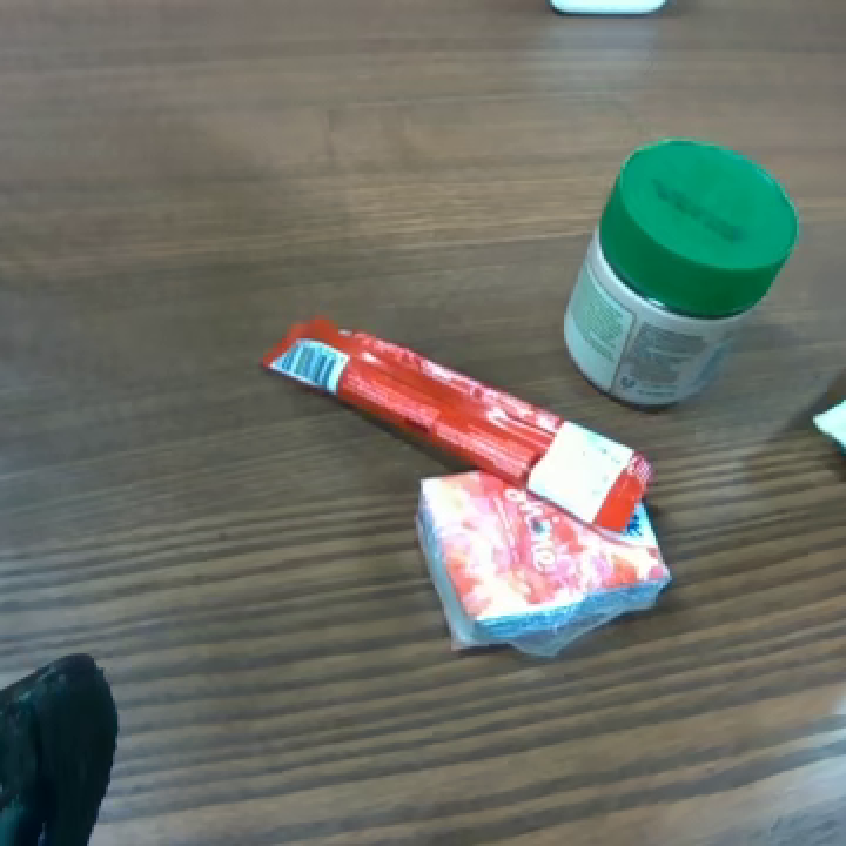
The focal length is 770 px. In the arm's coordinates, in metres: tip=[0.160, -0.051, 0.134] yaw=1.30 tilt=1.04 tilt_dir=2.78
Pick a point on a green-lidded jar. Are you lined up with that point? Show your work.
Green-lidded jar: at (692, 243)
Going straight down, the gripper lands at: (419, 820)
Offset right in the picture ≈ 0.072 m
Offset up in the picture ≈ 0.164 m
Picture right, in the arm's axes = (cos(yaw), sin(yaw)) = (cos(1.30), sin(1.30)) = (0.267, 0.964)
Picture up, in the arm's axes = (-sin(yaw), cos(yaw)) = (-0.964, 0.267)
Move = offset right · picture right + offset up · picture up = 0.072 · (0.267, 0.964) + 0.164 · (-0.964, 0.267) = (-0.139, 0.113) m
Goal = tip + move = (0.160, -0.051) + (-0.139, 0.113) = (0.021, 0.062) m
Length of the move = √((-0.139)² + 0.113²) = 0.179 m
Lined up (within 0.02 m)? 0.179 ≥ 0.02, so no
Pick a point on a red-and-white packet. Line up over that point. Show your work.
Red-and-white packet: at (546, 454)
Going straight down, the gripper lands at: (419, 820)
Offset right in the picture ≈ 0.031 m
Offset up in the picture ≈ 0.105 m
Picture right, in the arm's axes = (cos(yaw), sin(yaw)) = (cos(1.30), sin(1.30)) = (0.267, 0.964)
Picture up, in the arm's axes = (-sin(yaw), cos(yaw)) = (-0.964, 0.267)
Move = offset right · picture right + offset up · picture up = 0.031 · (0.267, 0.964) + 0.105 · (-0.964, 0.267) = (-0.093, 0.058) m
Goal = tip + move = (0.160, -0.051) + (-0.093, 0.058) = (0.067, 0.007) m
Length of the move = √((-0.093)² + 0.058²) = 0.110 m
Already lined up (within 0.02 m)? 0.110 ≥ 0.02, so no
